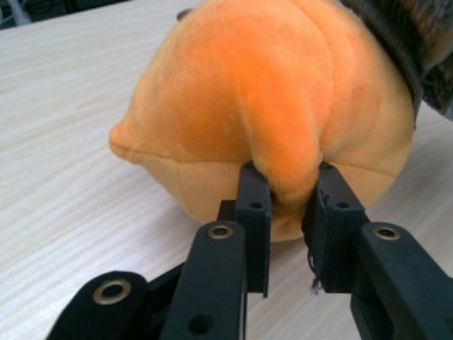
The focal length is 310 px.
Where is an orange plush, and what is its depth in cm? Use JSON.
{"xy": [272, 88], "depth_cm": 8.8}
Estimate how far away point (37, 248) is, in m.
0.17
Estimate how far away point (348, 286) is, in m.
0.08
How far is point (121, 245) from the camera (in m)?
0.17
